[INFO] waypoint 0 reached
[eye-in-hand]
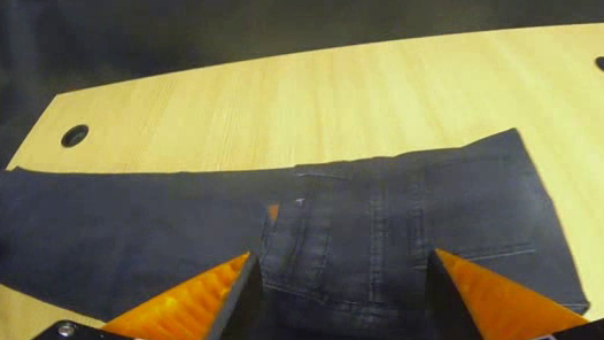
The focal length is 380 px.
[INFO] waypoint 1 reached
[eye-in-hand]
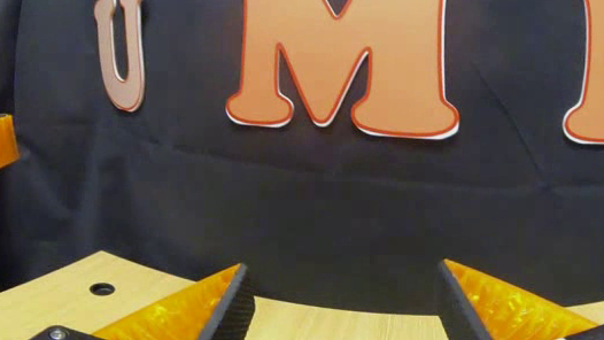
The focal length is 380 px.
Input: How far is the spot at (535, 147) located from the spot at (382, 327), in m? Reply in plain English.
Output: Best guess: 0.412 meters.
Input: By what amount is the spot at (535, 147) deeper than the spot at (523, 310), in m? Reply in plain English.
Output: Close to 0.335 meters.
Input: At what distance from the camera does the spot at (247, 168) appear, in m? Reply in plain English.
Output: Roughly 0.602 meters from the viewpoint.
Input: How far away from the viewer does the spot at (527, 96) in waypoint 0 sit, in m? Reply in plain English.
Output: I'd say 0.391 meters.
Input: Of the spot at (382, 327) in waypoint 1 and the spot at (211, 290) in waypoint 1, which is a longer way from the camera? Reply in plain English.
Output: the spot at (382, 327) in waypoint 1
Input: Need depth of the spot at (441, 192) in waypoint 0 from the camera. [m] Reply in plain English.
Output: The spot at (441, 192) in waypoint 0 sits about 0.297 meters away.
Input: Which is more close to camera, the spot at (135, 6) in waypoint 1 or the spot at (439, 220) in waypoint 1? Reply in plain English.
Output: That would be the spot at (439, 220) in waypoint 1.
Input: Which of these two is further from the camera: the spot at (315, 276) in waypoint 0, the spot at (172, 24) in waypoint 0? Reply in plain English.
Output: The spot at (172, 24) in waypoint 0 is the farther one.
